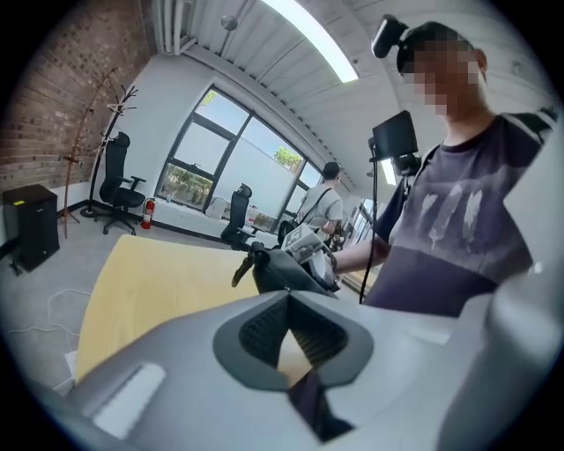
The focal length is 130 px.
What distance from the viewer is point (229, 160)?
218.5 cm

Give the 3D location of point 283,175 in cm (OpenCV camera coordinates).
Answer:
(-6.3, -114.0, 291.8)

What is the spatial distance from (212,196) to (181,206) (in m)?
0.571

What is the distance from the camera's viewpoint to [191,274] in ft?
1.158

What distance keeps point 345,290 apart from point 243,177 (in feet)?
10.655

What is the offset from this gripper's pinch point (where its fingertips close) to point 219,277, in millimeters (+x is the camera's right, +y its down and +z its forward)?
(-234, 126, 300)

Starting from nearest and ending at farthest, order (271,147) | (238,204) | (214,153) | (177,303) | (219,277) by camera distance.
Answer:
(177,303), (219,277), (238,204), (214,153), (271,147)

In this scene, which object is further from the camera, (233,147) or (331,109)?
(233,147)

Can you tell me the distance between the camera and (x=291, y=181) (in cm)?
309.0

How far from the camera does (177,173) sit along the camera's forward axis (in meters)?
1.763

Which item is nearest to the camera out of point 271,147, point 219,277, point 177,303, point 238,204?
point 177,303

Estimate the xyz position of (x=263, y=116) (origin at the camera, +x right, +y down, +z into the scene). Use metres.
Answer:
(-0.448, -2.123, 2.138)

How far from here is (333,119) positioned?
6.162 feet

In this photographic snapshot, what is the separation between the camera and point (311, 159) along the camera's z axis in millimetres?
3137

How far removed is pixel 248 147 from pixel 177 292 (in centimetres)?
267.0

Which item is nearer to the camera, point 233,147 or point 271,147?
point 233,147

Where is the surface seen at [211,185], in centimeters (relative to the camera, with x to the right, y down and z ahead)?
(-135.2, -72.5, 215.4)

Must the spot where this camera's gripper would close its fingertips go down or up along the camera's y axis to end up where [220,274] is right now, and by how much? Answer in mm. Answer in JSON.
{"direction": "down", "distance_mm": 122}

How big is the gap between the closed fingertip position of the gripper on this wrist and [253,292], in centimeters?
37.6

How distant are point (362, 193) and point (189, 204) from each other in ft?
15.092

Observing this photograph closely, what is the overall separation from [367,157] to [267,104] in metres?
2.248

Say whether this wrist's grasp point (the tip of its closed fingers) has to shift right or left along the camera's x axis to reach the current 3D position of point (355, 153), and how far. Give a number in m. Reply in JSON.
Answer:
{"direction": "right", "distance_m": 1.520}

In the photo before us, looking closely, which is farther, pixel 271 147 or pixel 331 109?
pixel 271 147

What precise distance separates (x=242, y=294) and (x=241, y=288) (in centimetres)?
3.2

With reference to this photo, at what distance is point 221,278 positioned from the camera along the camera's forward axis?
1.346 feet

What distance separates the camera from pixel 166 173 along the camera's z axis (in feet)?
5.458

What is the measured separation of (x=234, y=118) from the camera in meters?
1.939
